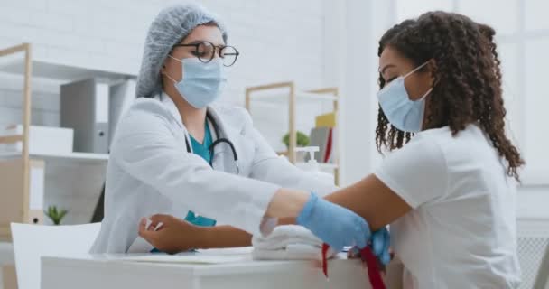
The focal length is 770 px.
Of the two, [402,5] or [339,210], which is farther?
[402,5]

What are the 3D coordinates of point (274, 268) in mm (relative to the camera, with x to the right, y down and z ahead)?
(1, 216, 1347)

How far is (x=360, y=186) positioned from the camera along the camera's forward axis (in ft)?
4.73

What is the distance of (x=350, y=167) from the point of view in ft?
15.8

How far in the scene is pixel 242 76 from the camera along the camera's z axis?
4.41m

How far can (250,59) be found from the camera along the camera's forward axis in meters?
4.47

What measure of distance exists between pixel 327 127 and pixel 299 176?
2.30 metres

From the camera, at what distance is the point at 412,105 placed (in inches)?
65.8

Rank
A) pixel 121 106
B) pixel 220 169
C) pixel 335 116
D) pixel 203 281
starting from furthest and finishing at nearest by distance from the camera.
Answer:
pixel 335 116
pixel 121 106
pixel 220 169
pixel 203 281

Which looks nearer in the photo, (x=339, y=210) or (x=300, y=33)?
(x=339, y=210)

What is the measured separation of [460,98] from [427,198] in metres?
0.23

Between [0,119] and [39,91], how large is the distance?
9.3 inches

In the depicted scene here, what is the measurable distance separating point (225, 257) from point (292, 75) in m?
3.35

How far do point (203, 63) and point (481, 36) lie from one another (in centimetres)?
79

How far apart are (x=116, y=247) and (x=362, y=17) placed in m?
3.30

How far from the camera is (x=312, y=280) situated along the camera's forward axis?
1.42 metres

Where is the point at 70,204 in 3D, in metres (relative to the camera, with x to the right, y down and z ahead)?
(-0.95, 0.28, 3.63)

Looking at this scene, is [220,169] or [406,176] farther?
[220,169]

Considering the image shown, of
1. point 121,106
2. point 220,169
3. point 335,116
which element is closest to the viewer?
point 220,169

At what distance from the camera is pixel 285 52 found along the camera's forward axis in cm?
469

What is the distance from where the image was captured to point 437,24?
157cm

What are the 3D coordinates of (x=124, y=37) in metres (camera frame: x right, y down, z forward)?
(-0.75, -0.54, 3.88)

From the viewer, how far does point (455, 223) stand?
1392 millimetres
